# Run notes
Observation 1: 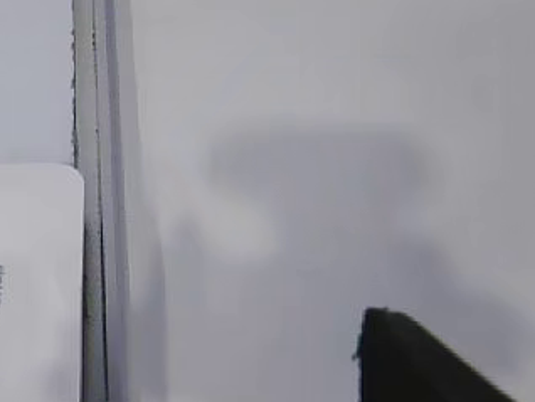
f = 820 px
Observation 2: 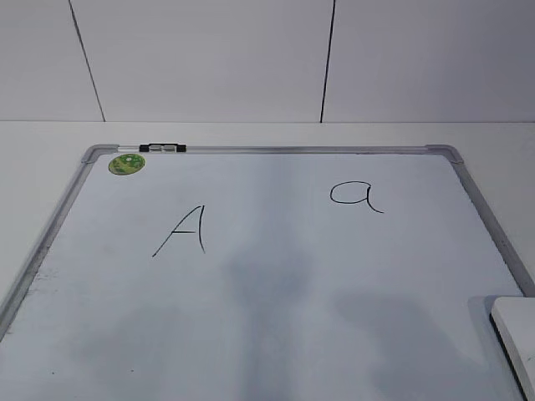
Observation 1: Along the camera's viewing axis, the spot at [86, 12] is 43.4 cm out.
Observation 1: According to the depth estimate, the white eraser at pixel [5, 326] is 28.2 cm from the camera.
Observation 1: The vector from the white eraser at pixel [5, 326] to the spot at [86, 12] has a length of 21.1 cm.
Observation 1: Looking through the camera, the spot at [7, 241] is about 30.3 cm away.
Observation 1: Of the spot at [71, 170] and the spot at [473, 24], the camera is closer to the spot at [71, 170].
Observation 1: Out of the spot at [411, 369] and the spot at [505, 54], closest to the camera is the spot at [411, 369].
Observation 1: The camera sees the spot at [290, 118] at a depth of 40.8 cm.
